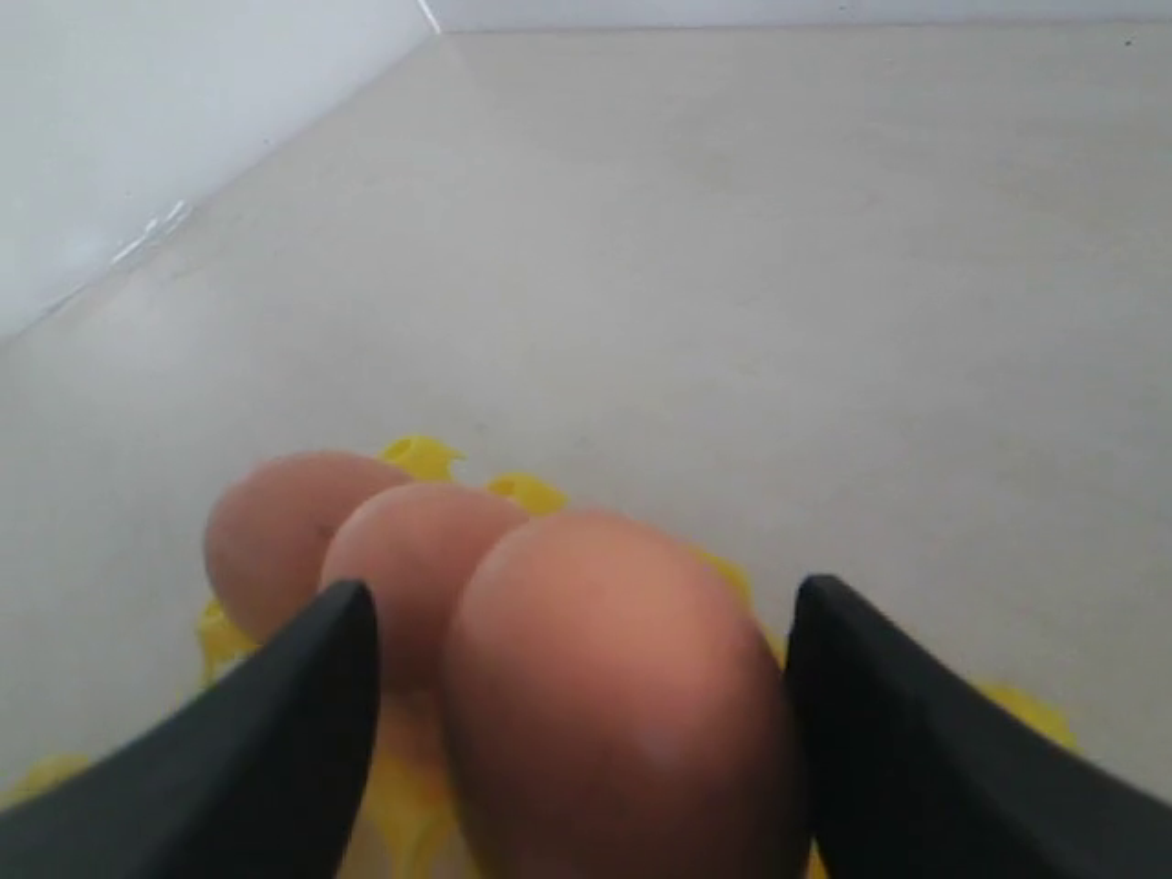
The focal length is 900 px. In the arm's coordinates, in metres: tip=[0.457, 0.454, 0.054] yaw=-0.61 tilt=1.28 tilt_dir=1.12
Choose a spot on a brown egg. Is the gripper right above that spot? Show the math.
Brown egg: at (623, 694)
Spot straight below the gripper: (579, 639)
Error right in the picture ≈ 0.012 m
Error up in the picture ≈ -0.021 m
Picture right, in the arm's axes = (cos(yaw), sin(yaw)) = (cos(-0.61), sin(-0.61)) = (0.820, -0.573)
Picture up, in the arm's axes = (-sin(yaw), cos(yaw)) = (0.573, 0.820)
Move = error right · picture right + error up · picture up = 0.012 · (0.820, -0.573) + (-0.021) · (0.573, 0.820) = (-0.002, -0.024) m
New position = tip + move = (0.457, 0.454) + (-0.002, -0.024) = (0.455, 0.430) m
Distance to move = √((-0.002)² + (-0.024)²) = 0.024 m
Lined up (within 0.02 m)? 0.024 ≥ 0.02, so no
